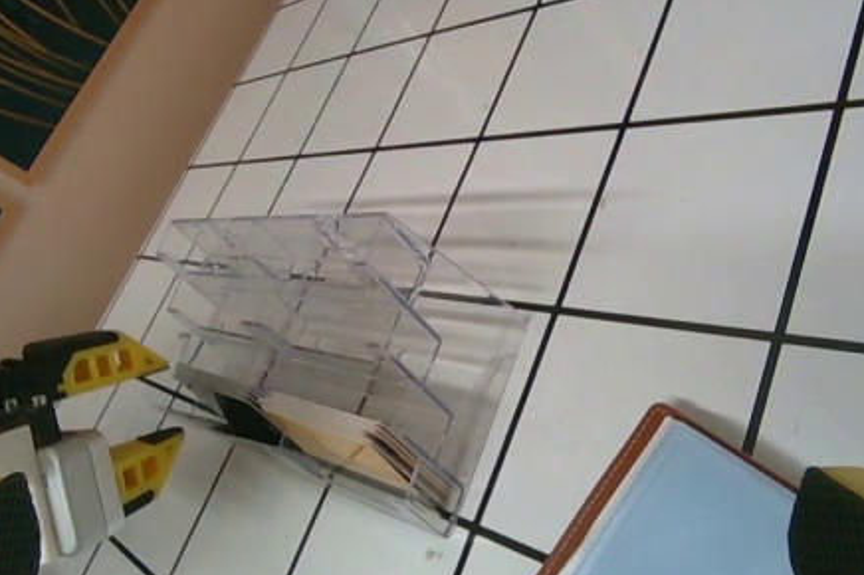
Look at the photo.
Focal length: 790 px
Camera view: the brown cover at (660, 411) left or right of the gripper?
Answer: The brown cover at (660, 411)? right.
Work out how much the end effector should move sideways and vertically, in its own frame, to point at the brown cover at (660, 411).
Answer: The gripper should go 0.095 m right and 0.115 m down.
